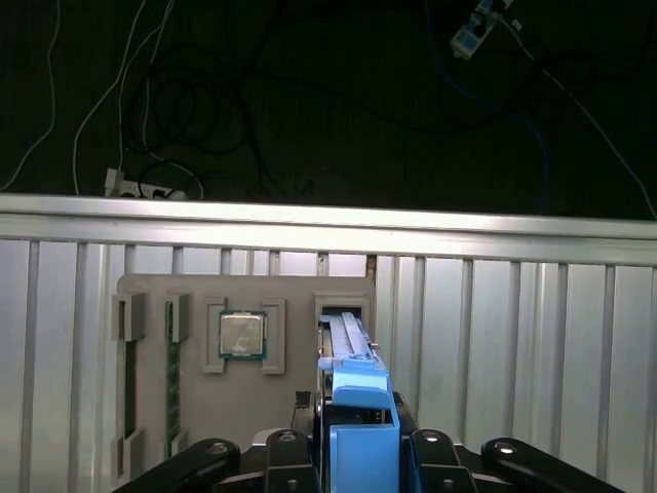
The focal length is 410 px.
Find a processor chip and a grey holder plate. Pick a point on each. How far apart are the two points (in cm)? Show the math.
Processor chip: pixel (243, 335), depth ≈ 31.3 cm
Grey holder plate: pixel (144, 292), depth ≈ 32.3 cm
Difference in the image plane ≈ 8.8 cm
Depth difference = 32.3 - 31.3 = 1.0 cm
Straight-line distance = √(difference in the image plane² + depth difference²) = √(8.8² + 1.0²) = 8.9 cm
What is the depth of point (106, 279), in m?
0.334
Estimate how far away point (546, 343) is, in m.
0.336
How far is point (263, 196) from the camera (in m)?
1.175
